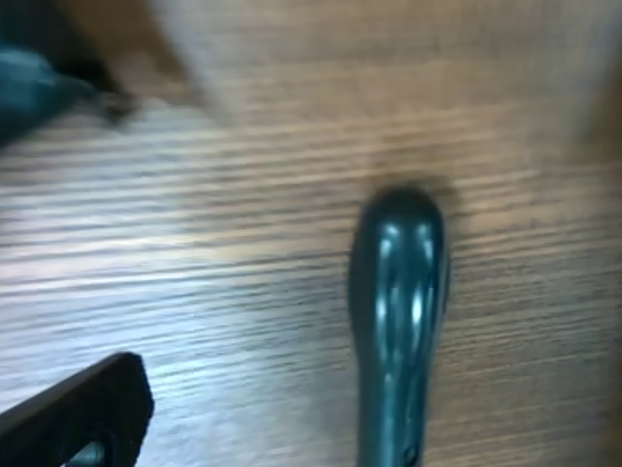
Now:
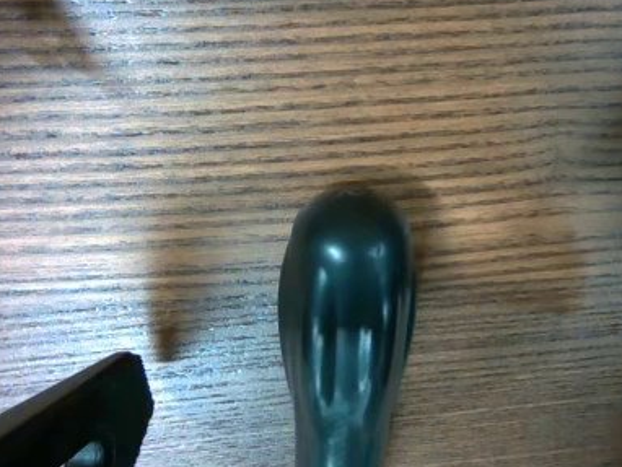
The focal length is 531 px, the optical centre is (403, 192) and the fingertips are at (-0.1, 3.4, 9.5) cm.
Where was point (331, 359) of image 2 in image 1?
[391, 325]
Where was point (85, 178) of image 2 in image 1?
[195, 189]
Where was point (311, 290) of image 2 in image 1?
[376, 263]
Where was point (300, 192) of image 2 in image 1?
[357, 194]
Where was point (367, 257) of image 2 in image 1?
[417, 236]
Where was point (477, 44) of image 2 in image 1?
[484, 77]
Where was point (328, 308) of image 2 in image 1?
[389, 276]
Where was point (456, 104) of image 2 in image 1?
[470, 123]
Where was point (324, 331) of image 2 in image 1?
[386, 298]
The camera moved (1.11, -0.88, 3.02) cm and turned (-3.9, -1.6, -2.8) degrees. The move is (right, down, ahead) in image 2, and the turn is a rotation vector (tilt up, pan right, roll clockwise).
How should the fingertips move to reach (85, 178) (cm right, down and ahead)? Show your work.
Same point in image 1: (195, 189)
Lens distortion: small
Corrected for the turn = (195, 189) rotated by (3.9, 1.6, 2.8) degrees = (213, 143)
Disparity in x = 213 - 85 = 128 px
Pixels from centre = 213 - 403 = -190 px
Depth = (focal length * move right - pixels from centre * move ahead) / disparity = (531 * 1.11 - (-190) * 3.02) / 128 = (589.41 - (-573.8)) / 128 = 1163.21 / 128 = 9.1 cm
Right of the camera = (x - centre x) * depth / focal length = (85 - 403) * 9.1 / 531 = -5.4 cm
Down from the camera = (y - centre y) * depth / focal length = (178 - 192) * 9.1 / 531 = -0.2 cm
From the fingertips = (right, down, depth) - fingertips = (-5.4, -0.2, 9.1) - (-0.1, 3.4, 9.5) = (-5.3, -3.6, -0.4) cm
If I closed now, would that point be between the fingertips? no
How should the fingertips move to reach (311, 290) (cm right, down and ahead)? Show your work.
Same point in image 1: (376, 263)
Lens distortion: small
Corrected for the turn = (376, 263) rotated by (3.9, 1.6, 2.8) degrees = (388, 225)
Disparity in x = 388 - 311 = 77 px
Pixels from centre = 388 - 403 = -15 px
Depth = (focal length * move right - pixels from centre * move ahead) / disparity = (531 * 1.11 - (-15) * 3.02) / 77 = (589.41 - (-45.3)) / 77 = 634.71 / 77 = 8.2 cm
Right of the camera = (x - centre x) * depth / focal length = (311 - 403) * 8.2 / 531 = -1.4 cm
Down from the camera = (y - centre y) * depth / focal length = (290 - 192) * 8.2 / 531 = 1.5 cm
From the fingertips = (right, down, depth) - fingertips = (-1.4, 1.5, 8.2) - (-0.1, 3.4, 9.5) = (-1.3, -1.9, -1.3) cm
If I closed now, would that point be between the fingertips? no
